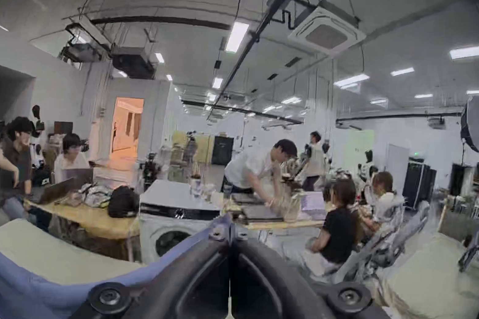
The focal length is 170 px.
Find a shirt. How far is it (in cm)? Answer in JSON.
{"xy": [255, 161], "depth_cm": 184.0}
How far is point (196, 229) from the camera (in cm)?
114.1
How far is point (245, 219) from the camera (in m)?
1.256
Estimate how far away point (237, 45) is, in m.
3.371
